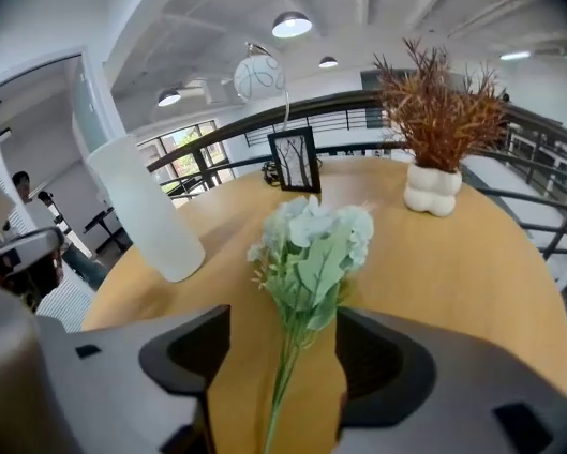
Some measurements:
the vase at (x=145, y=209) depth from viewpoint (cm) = 17.8
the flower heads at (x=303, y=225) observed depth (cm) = 12.9
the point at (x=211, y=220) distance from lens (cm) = 39.7
